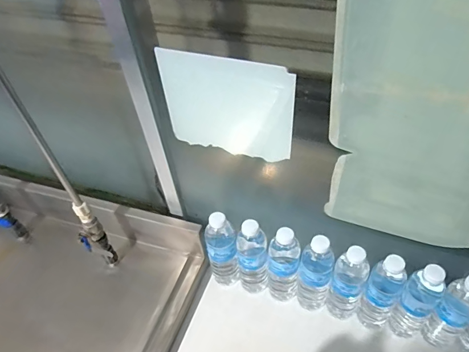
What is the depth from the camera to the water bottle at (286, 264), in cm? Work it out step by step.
Opposite edges: (287, 227), (277, 300)
Physical size across the line of sight ≈ 14.5 cm
Size in the image = sqrt((287 - 277)^2 + (300 - 227)^2) = 74 px
Focal length ≈ 370 px
Depth = focal length * physical size / size in the image = 370 * 14.5 / 74 = 72.5 cm
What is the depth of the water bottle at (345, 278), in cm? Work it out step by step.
Opposite edges: (359, 246), (335, 317)
Physical size across the line of sight ≈ 14.2 cm
Size in the image = sqrt((359 - 335)^2 + (317 - 246)^2) = 75 px
Depth = focal length * physical size / size in the image = 370 * 14.2 / 75 = 70.1 cm
